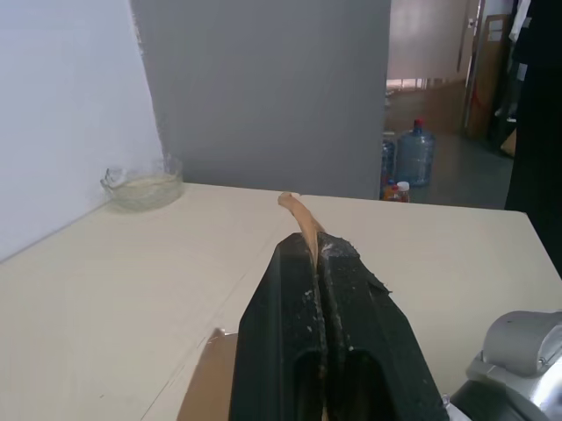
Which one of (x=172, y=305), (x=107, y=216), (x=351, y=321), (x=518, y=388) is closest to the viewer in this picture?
(x=351, y=321)

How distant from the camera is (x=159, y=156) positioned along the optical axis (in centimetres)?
87.5

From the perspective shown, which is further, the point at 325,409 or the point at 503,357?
the point at 503,357

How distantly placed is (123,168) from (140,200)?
5.45 inches

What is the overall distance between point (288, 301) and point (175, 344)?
1.201 ft

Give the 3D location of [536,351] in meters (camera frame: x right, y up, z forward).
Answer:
(0.140, -0.076, 0.187)

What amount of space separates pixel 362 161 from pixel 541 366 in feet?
2.360

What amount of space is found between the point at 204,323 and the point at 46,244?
0.388m

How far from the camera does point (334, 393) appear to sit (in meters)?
0.061

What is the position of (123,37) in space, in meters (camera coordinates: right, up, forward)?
(-0.335, 0.375, 0.729)

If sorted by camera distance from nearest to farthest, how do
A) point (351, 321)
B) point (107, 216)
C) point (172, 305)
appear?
1. point (351, 321)
2. point (172, 305)
3. point (107, 216)

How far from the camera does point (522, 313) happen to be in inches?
8.42

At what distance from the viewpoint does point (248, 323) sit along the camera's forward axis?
0.065 m

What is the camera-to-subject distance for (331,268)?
0.238ft

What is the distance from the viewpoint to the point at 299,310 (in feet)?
0.205

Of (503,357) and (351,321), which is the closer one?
(351,321)

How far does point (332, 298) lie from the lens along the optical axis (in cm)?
6.5

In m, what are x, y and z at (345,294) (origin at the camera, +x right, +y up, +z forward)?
(0.012, -0.016, 0.066)

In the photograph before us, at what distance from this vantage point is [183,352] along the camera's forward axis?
1.227 feet

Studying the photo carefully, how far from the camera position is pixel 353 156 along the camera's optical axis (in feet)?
2.831

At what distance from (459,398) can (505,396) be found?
0.076 ft

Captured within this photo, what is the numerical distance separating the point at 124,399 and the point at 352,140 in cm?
70.7

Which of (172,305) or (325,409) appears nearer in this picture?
(325,409)
